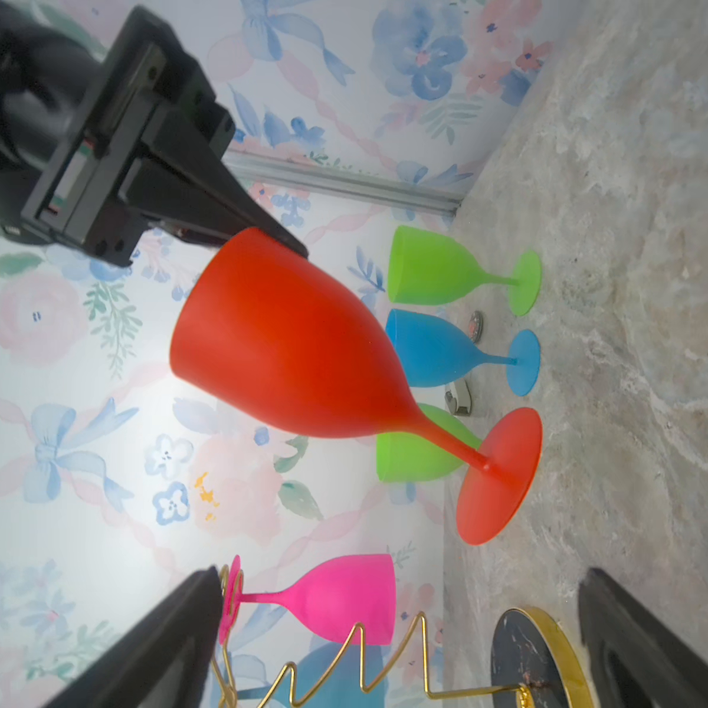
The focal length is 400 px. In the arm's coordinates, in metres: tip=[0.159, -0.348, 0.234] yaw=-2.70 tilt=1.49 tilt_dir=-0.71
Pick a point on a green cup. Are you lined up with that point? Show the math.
Green cup: pixel (409, 458)
Spot straight below the gripper: right of the picture
Error right in the picture: about -0.253 m
Error up in the picture: about 0.162 m
Picture right, in the arm's axes = (cos(yaw), sin(yaw)) = (cos(-2.70), sin(-2.70)) = (-0.904, -0.427)
Picture up, in the arm's axes = (-sin(yaw), cos(yaw)) = (0.427, -0.904)
Move = error right * picture right + error up * picture up = -0.253 * (-0.904, -0.427) + 0.162 * (0.427, -0.904) = (0.298, -0.038) m
Goal = tip + move = (0.159, -0.348) + (0.298, -0.038) = (0.457, -0.386) m
Length of the move = sqrt(0.298^2 + (-0.038)^2) = 0.300 m
Lined up (within 0.02 m)? 0.300 >= 0.02, so no
